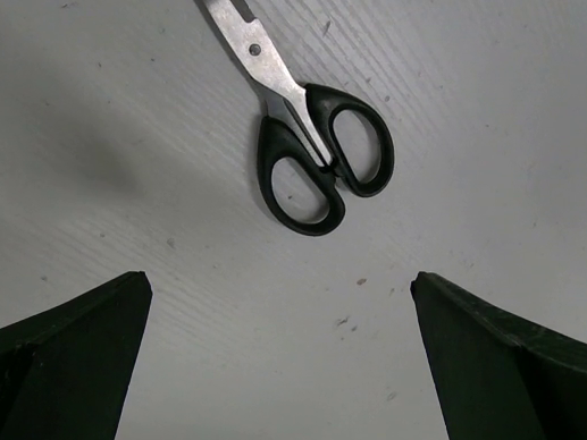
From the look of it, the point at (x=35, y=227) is 16.7 cm from the camera.
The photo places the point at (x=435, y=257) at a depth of 25.7 cm.
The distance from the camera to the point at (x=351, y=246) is 22.9 cm.
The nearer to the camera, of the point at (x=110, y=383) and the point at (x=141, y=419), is the point at (x=110, y=383).
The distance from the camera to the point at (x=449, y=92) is 21.1 cm.
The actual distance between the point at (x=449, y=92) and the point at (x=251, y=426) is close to 21.4 cm.
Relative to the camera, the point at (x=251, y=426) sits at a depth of 26.0 cm.
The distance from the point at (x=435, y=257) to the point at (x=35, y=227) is 20.2 cm.
